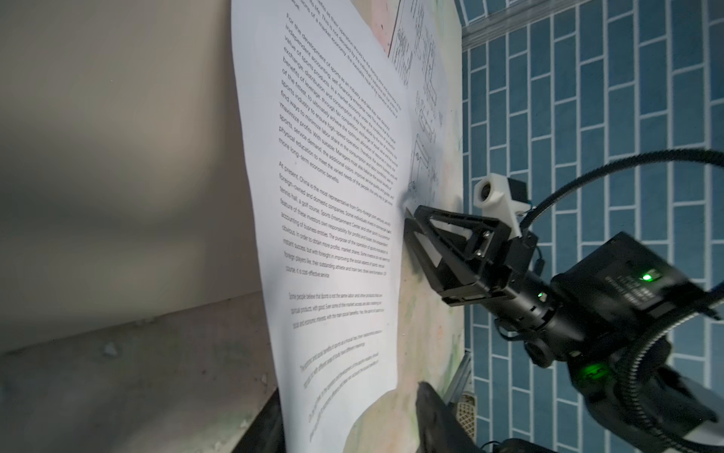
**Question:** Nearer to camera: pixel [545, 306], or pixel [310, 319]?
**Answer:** pixel [310, 319]

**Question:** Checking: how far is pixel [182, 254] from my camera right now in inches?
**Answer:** 3.8 inches

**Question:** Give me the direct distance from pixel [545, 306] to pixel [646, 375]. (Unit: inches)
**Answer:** 3.2 inches

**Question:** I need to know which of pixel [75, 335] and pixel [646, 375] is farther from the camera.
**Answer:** pixel [646, 375]

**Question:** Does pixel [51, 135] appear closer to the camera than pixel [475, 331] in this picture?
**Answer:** yes

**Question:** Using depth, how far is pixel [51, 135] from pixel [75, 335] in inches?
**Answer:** 2.1 inches

